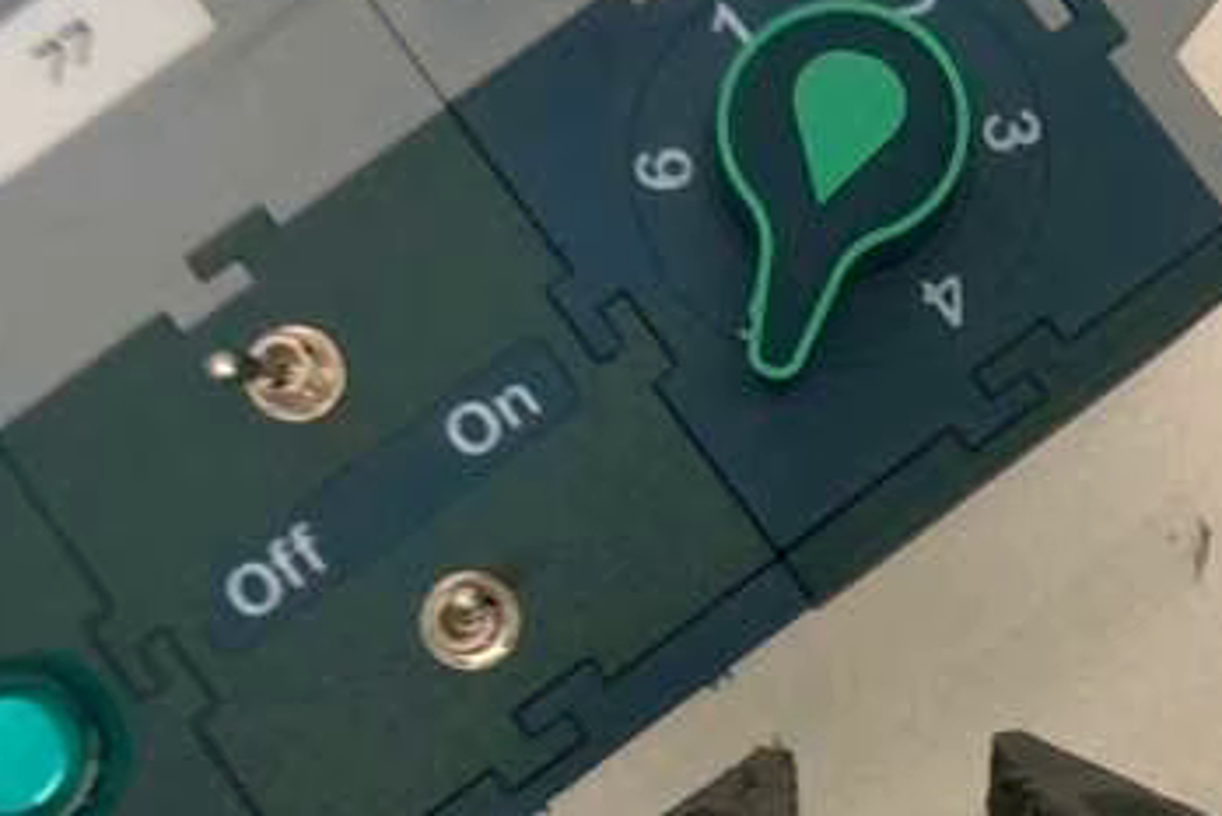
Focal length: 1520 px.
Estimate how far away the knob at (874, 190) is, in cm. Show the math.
Real size ≈ 3.6 cm
Edge pixels: (733, 190), (954, 190)
Size in pixels = 954 − 733 = 221 px
Distance from the camera = focal length × real size / size in pixels = 1520 × 3.6 / 221 = 24.8 cm
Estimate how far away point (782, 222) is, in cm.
24.9
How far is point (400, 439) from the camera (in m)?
0.265
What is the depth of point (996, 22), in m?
0.269
